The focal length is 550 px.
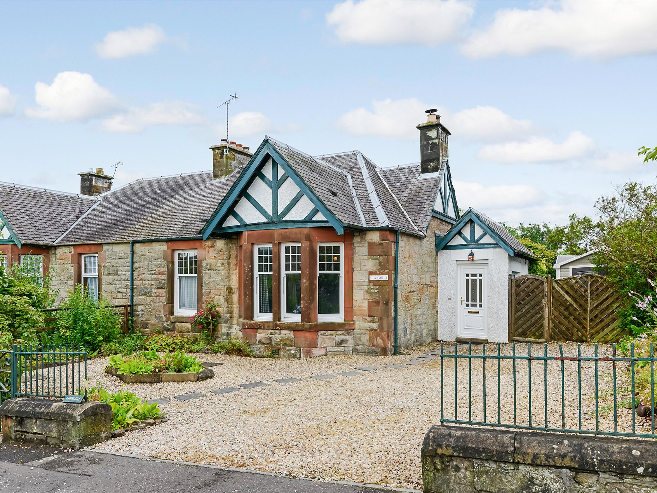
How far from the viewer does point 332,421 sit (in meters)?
7.21

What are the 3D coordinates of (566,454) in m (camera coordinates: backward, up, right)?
(-4.44, -1.70, 1.94)

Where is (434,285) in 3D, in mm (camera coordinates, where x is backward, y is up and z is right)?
(-15796, -1141, 3072)

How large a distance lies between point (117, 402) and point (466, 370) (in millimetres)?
6452

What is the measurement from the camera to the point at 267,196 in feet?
45.0

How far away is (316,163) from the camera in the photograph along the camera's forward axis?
48.8ft

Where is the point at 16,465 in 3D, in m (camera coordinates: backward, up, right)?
(-6.02, -2.40, -3.42)

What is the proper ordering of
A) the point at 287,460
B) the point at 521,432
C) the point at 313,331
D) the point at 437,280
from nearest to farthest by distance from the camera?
the point at 521,432
the point at 287,460
the point at 313,331
the point at 437,280

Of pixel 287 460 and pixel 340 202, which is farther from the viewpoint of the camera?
pixel 340 202

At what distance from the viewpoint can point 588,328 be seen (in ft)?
46.7

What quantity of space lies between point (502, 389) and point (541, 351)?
504 cm

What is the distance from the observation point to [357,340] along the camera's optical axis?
13237 millimetres

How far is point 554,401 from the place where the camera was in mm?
7911

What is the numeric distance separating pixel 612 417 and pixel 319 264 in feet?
25.2

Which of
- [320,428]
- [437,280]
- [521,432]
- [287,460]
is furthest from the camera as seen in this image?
[437,280]

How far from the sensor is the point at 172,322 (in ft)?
52.1

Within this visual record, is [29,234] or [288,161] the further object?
[29,234]

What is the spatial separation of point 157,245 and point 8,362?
7407 mm

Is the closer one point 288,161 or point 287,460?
point 287,460

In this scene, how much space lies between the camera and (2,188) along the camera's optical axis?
62.2ft

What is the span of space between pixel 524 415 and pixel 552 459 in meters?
2.76

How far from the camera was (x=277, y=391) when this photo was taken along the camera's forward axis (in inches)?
369

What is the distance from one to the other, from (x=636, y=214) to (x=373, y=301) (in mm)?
12925
